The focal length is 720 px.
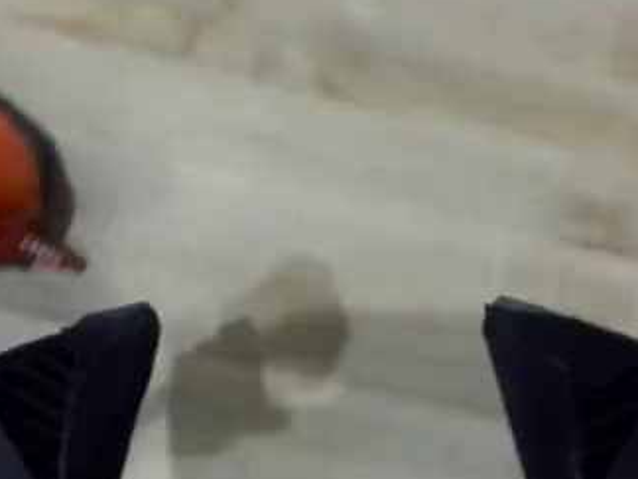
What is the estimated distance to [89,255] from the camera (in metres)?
0.346

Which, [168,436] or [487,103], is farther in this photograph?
[487,103]

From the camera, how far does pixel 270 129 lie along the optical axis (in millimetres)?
361

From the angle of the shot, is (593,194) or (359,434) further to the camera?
(593,194)

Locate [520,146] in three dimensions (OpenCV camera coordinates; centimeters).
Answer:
(10.3, -4.7, 37.0)

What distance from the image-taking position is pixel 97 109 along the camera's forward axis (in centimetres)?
35.6

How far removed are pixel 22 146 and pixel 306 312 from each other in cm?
14.8

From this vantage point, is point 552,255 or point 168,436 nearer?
point 168,436

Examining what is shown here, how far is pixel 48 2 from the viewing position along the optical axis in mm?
361

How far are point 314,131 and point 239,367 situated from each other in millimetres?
123

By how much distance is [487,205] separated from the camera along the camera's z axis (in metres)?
0.365

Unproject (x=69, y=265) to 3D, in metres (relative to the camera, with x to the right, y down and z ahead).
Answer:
(-0.118, 0.012, 0.340)

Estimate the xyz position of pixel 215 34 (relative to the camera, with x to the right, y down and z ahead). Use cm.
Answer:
(-5.2, -10.3, 36.6)

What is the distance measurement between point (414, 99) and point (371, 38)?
38 mm

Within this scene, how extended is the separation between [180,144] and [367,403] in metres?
0.156

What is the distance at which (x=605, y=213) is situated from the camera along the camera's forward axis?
369 mm

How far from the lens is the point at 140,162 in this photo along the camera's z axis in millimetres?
354

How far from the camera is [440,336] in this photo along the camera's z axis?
13.92 inches

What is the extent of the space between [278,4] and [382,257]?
139 millimetres

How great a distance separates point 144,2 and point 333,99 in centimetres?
10.6

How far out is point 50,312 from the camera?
0.340 metres
